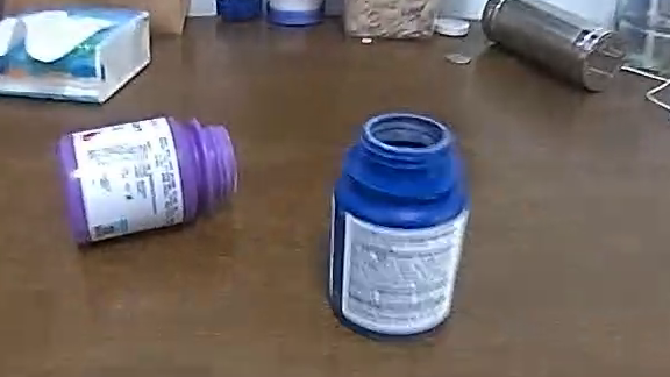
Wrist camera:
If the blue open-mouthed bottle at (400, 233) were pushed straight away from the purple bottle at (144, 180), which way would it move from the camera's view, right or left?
right
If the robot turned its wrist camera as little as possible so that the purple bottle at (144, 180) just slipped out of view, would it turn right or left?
right
